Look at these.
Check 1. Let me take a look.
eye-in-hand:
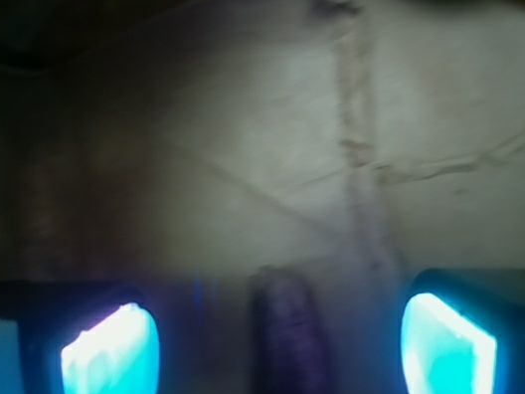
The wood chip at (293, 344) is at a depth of 0.089 meters.
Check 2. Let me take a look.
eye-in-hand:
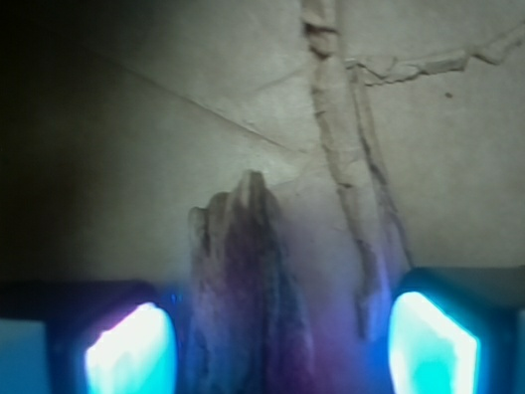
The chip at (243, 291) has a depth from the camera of 0.065 meters.
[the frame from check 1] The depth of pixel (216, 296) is 0.095 meters.
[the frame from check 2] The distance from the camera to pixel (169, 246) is 0.072 meters.
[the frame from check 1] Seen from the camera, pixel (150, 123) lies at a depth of 0.095 meters.
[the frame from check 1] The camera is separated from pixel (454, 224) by 0.082 meters.
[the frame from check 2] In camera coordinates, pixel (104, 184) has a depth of 0.074 meters.
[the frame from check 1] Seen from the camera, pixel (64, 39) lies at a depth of 0.090 meters.
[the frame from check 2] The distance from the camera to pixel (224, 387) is 0.066 meters.
